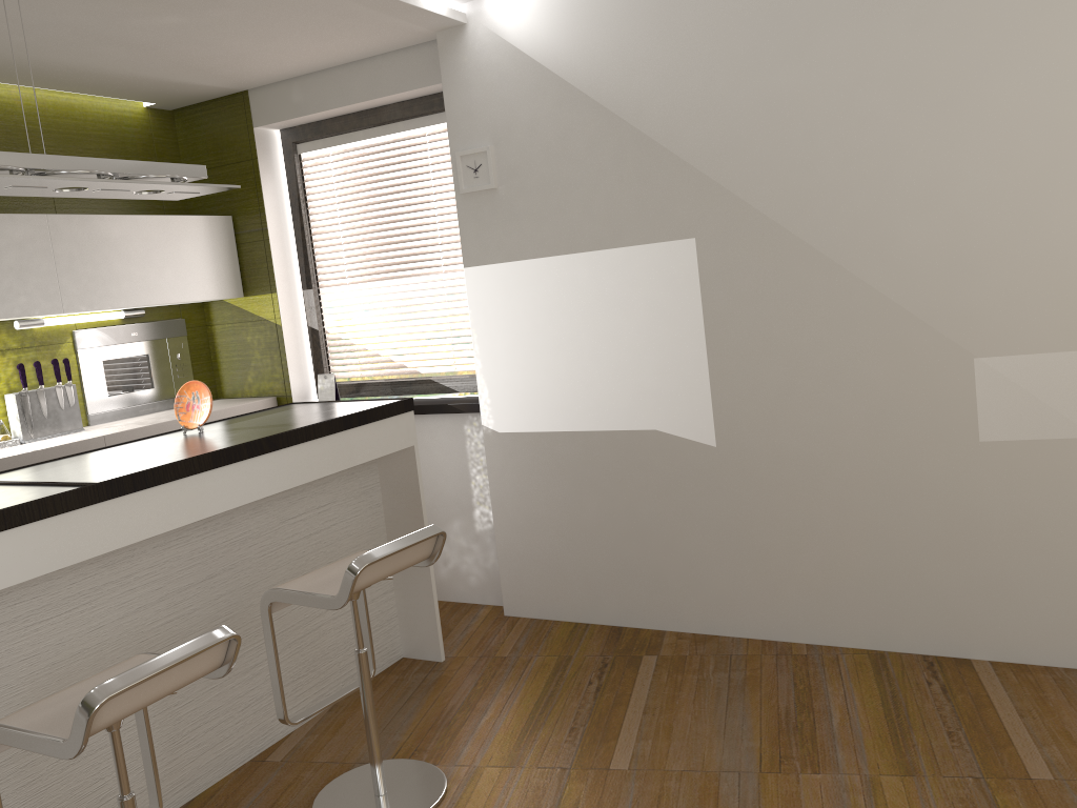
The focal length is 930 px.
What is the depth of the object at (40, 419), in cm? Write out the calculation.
Edge pixels: (8, 419), (79, 406)
Physical size ≈ 33.1 cm
Size in pixels = √((79 - 8)² + (419 - 406)²) = 72 px
Distance from the camera = focal length · physical size / size in pixels = 930 · 33.1 / 72 = 427.5 cm
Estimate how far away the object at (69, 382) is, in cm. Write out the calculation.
Edge pixels: (65, 357), (74, 405)
Physical size ≈ 22.5 cm
Size in pixels = √((74 - 65)² + (405 - 357)²) = 49 px
Distance from the camera = focal length · physical size / size in pixels = 930 · 22.5 / 49 = 427.0 cm
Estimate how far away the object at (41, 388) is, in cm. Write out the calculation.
Edge pixels: (36, 361), (45, 417)
Physical size ≈ 25.4 cm
Size in pixels = √((45 - 36)² + (417 - 361)²) = 57 px
Distance from the camera = focal length · physical size / size in pixels = 930 · 25.4 / 57 = 414.4 cm
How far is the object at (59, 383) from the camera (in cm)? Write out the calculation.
Edge pixels: (55, 358), (63, 408)
Physical size ≈ 23.1 cm
Size in pixels = √((63 - 55)² + (408 - 358)²) = 51 px
Distance from the camera = focal length · physical size / size in pixels = 930 · 23.1 / 51 = 421.2 cm
